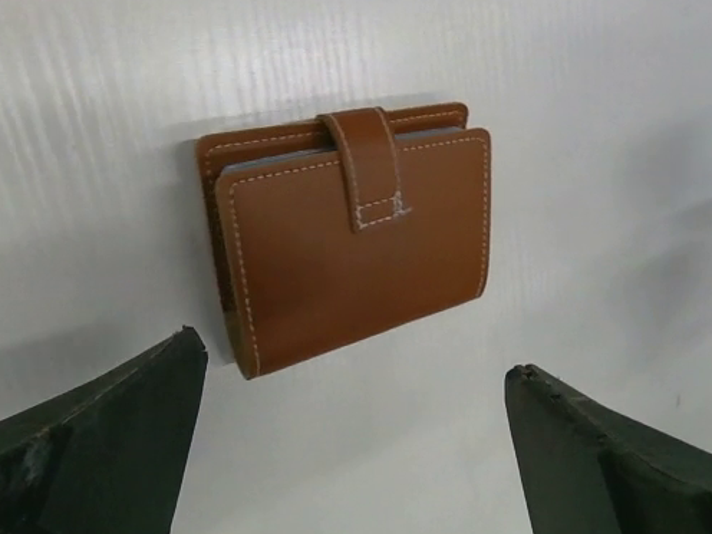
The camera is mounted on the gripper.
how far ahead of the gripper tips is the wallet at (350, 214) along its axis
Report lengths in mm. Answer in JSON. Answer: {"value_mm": 57}
